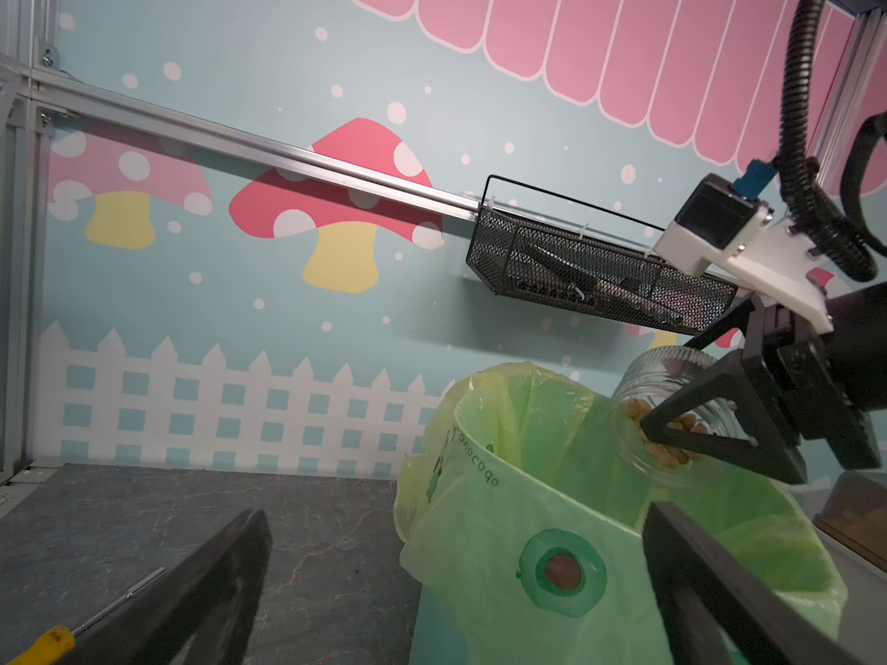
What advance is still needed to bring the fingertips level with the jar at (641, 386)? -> around 6.0 inches
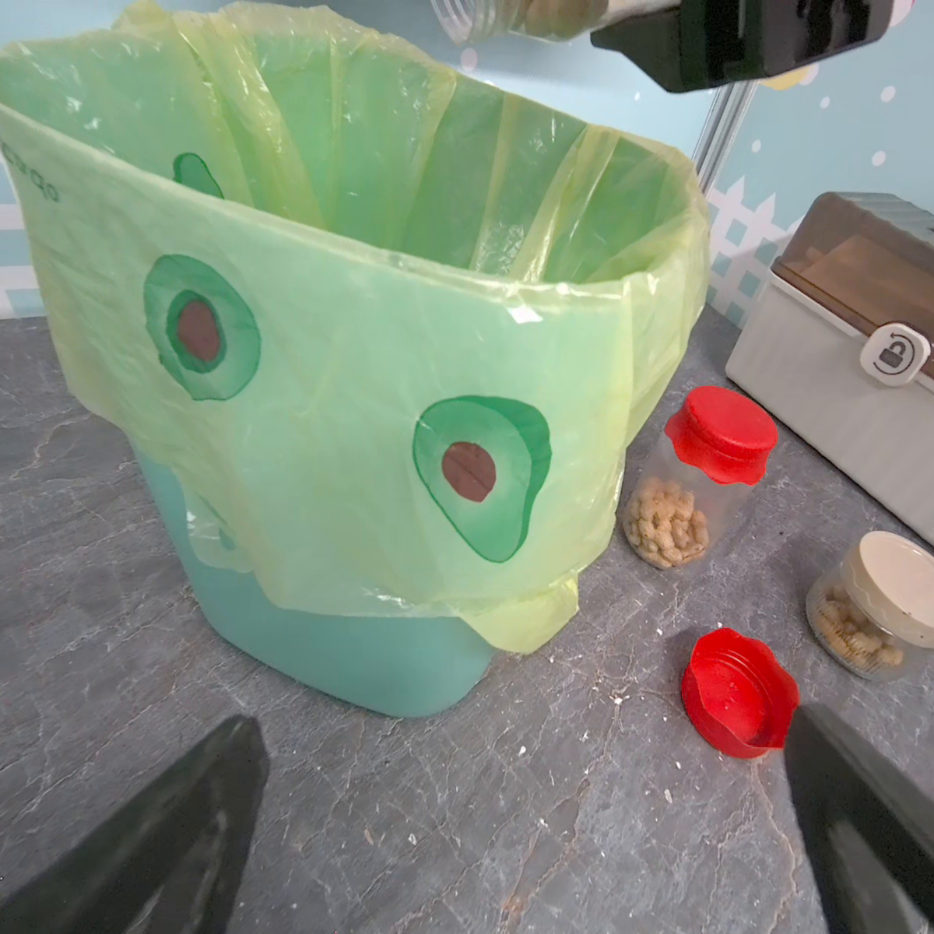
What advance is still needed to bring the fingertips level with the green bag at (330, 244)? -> around 2.3 inches
